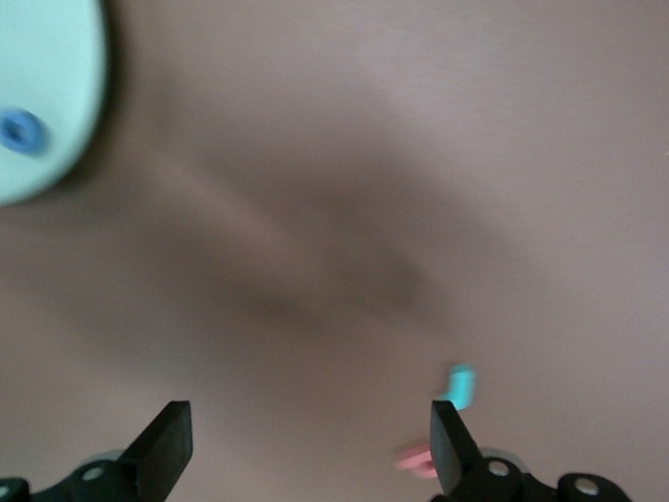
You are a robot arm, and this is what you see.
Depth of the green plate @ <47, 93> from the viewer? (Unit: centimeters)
22.9 cm
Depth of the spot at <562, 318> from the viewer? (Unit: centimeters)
25.2 cm
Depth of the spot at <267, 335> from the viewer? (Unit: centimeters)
27.7 cm
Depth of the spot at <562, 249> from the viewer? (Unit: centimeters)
23.7 cm
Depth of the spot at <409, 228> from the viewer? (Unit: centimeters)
24.2 cm
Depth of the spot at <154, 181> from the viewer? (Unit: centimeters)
24.7 cm
